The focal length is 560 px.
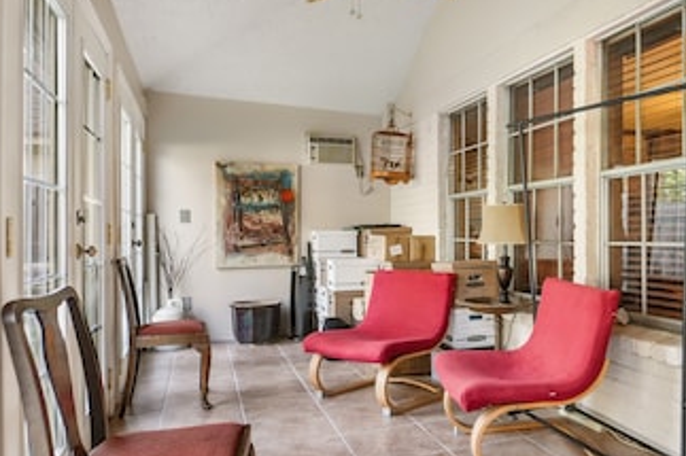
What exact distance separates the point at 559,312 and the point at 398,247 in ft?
6.91

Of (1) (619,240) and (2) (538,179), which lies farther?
(2) (538,179)

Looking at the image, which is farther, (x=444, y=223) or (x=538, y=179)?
(x=444, y=223)

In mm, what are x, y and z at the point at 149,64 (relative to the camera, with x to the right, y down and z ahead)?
(-1578, -1420, 5379)

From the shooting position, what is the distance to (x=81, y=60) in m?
2.94

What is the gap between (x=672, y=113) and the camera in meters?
2.59

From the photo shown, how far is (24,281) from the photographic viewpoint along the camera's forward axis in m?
2.03

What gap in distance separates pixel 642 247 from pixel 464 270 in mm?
1304

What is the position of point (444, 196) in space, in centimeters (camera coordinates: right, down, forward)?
(99, -30, 513)

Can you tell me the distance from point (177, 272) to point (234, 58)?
85.8 inches

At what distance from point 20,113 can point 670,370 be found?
2.73m

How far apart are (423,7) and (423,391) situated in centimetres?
338

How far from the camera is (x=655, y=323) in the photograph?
2.64m

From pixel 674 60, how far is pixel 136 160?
4577 mm

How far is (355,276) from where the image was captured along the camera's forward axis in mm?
5092

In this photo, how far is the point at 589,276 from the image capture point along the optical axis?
10.1 ft

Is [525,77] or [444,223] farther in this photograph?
[444,223]

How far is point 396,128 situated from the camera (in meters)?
6.05

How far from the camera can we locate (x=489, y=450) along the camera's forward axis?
8.89 feet

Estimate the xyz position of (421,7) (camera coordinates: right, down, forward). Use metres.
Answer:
(0.76, -2.00, 5.05)

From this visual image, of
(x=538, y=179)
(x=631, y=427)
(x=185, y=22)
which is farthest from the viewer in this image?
(x=185, y=22)

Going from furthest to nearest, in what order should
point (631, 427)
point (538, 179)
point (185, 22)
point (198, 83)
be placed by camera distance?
point (198, 83)
point (185, 22)
point (538, 179)
point (631, 427)

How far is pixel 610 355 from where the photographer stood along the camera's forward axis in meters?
2.79
